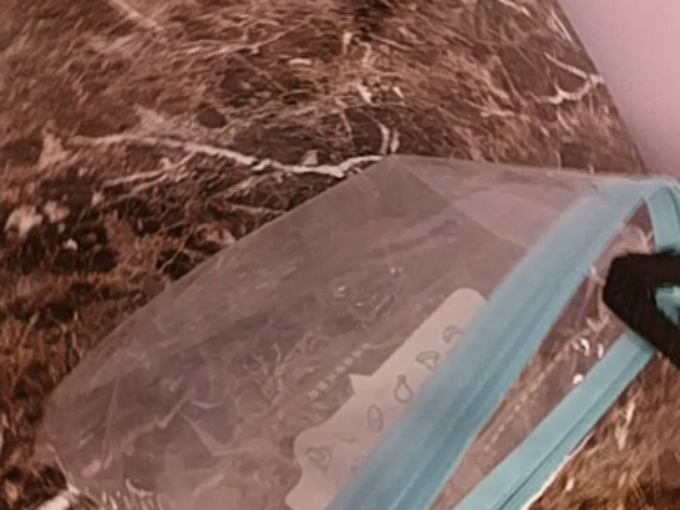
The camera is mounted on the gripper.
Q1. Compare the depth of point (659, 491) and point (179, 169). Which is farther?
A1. point (659, 491)

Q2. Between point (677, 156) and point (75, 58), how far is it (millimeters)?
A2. 643 millimetres

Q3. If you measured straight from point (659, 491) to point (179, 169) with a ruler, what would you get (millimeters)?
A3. 408 millimetres

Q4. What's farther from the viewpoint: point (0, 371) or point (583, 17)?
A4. point (583, 17)

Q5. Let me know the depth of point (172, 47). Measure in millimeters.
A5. 305 millimetres

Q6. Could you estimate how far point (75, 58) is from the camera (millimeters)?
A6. 270 millimetres

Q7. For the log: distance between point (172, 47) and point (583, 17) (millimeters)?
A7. 595 millimetres

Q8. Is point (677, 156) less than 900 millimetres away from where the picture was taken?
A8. yes

